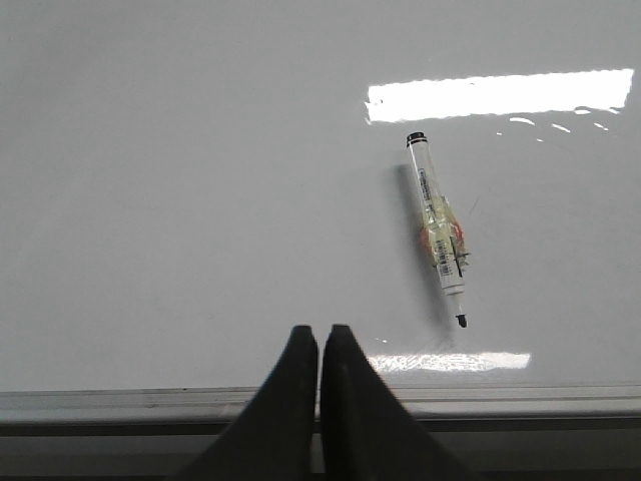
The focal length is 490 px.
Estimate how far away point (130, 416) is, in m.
0.311
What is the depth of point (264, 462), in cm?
6.4
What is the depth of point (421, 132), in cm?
35.1
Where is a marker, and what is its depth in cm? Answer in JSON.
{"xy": [446, 245], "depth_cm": 32.4}
